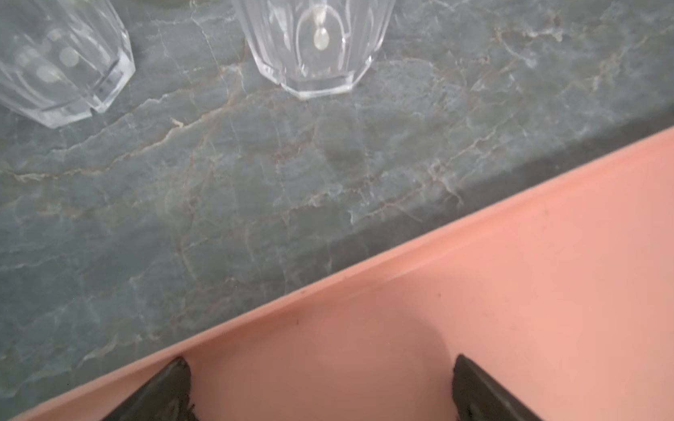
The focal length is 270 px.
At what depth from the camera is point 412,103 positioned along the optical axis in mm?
138

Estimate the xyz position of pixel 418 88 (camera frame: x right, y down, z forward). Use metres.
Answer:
(0.041, -0.058, 0.141)

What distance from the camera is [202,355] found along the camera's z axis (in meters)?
0.098

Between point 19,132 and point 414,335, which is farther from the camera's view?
point 19,132

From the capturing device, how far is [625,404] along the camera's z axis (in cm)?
10.0

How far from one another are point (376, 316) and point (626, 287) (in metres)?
0.099

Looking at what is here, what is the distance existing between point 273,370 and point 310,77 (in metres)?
0.116

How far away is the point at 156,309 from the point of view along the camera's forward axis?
0.338 feet

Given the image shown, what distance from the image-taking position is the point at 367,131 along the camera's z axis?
13.2cm

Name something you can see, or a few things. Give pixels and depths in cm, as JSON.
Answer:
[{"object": "tray", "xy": [524, 283], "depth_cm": 11.1}]

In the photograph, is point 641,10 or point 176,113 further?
point 641,10

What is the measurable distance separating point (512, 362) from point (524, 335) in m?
0.011

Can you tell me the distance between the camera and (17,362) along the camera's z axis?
9.5 centimetres

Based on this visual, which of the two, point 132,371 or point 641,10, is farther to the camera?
point 641,10

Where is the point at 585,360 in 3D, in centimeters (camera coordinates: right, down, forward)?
(9.1, 5.1, 10.4)

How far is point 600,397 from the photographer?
0.328 ft

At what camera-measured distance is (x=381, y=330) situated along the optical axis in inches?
4.06

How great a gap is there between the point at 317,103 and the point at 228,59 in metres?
0.054
